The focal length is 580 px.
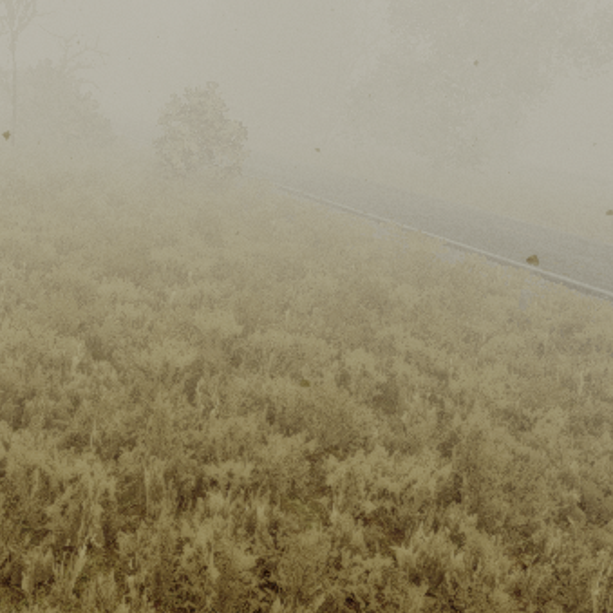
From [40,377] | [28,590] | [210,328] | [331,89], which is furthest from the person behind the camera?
[331,89]

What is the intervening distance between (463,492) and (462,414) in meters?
1.50

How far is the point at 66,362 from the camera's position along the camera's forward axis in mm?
6051

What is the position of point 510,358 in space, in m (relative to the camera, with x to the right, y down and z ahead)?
(2.80, 0.67, 8.88)

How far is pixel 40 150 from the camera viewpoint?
17129 mm

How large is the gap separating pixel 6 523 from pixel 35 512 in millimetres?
703

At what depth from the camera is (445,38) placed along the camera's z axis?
29.6m

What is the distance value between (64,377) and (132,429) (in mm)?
1531

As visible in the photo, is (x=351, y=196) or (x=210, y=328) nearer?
(x=210, y=328)

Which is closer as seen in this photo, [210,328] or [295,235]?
[210,328]

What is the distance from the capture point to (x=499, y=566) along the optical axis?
16.6ft

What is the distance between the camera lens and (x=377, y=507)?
5.23 meters

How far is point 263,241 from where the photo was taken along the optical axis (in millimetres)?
12007

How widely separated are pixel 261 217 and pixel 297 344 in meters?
6.56

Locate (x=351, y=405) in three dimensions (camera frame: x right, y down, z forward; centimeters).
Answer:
(41, 96, 613)

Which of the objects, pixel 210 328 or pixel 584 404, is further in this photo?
pixel 584 404

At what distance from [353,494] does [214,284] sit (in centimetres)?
443

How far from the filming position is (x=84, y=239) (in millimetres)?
9755

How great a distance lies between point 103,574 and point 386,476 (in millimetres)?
2357

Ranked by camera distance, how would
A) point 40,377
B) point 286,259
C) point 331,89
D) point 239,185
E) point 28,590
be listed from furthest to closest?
point 331,89 > point 239,185 > point 286,259 > point 40,377 > point 28,590

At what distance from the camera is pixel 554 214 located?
24147 mm
